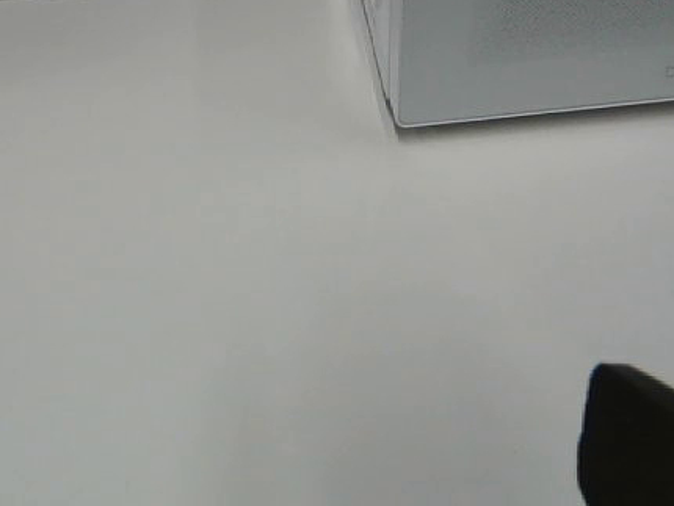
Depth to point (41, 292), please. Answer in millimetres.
453 millimetres

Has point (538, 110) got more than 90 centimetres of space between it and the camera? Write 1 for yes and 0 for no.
0

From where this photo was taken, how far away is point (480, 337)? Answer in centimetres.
42.6 centimetres

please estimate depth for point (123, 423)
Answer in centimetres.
39.7 centimetres

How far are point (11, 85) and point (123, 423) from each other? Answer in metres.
0.318 metres

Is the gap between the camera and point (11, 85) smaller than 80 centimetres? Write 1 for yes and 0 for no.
1

